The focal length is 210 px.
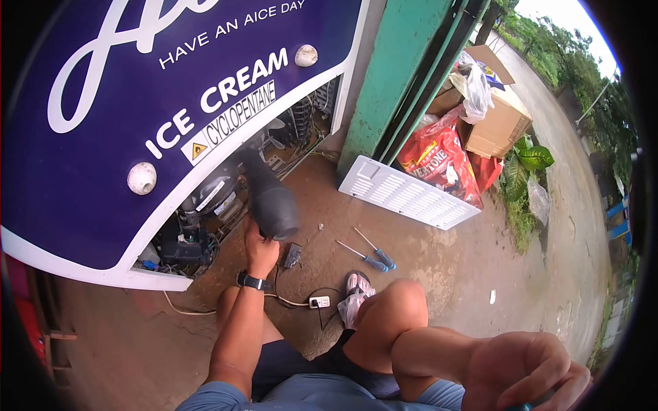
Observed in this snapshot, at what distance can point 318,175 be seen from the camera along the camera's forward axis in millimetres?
944

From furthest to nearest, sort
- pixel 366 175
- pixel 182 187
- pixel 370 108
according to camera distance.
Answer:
pixel 366 175, pixel 370 108, pixel 182 187

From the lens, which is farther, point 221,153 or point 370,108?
point 370,108

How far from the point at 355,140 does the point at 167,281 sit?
678 millimetres

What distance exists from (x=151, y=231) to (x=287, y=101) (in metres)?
0.314

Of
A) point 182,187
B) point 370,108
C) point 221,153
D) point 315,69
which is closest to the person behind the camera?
point 182,187

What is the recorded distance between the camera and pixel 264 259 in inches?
15.86

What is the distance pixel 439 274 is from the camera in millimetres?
890

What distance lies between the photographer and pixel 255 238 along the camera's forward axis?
1.344 feet

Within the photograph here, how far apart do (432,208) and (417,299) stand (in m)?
0.591

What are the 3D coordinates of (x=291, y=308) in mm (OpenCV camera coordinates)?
(-124, 417, 751)

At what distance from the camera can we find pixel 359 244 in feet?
2.886

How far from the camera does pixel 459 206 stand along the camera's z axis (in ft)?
2.509

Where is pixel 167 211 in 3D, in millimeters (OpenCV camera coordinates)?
(-231, 13, 252)

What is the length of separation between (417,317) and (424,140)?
503mm

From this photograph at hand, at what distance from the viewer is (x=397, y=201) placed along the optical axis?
0.878 meters

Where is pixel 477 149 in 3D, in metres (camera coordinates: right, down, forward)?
(0.672, -0.233, 0.716)

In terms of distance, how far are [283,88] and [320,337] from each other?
2.775 feet

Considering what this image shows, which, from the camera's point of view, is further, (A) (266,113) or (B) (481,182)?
(B) (481,182)

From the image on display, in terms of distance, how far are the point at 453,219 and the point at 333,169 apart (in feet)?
2.070

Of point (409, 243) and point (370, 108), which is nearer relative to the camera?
point (370, 108)

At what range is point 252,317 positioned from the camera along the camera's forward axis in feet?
1.167

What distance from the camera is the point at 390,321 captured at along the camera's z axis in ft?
1.133
